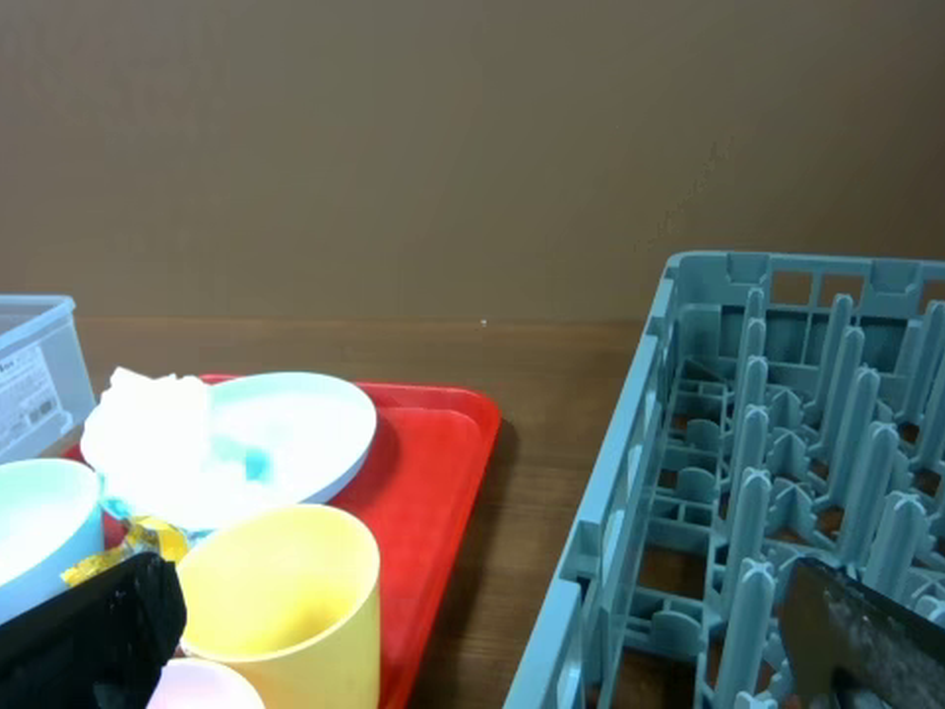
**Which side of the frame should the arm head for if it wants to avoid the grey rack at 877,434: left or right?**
Left.

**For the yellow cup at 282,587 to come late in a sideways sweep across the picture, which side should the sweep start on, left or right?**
Right.

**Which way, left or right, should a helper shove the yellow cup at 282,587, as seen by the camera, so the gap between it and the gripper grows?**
Left.

